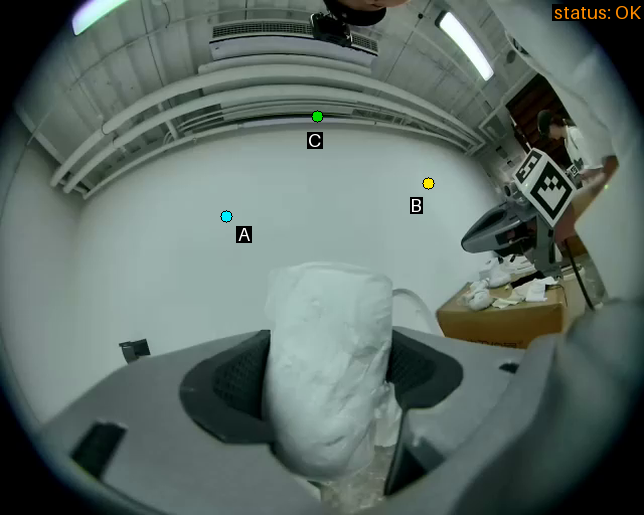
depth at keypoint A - 32.0 inches
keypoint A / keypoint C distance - 51.2 inches
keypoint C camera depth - 46.4 inches
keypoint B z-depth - 53.1 inches
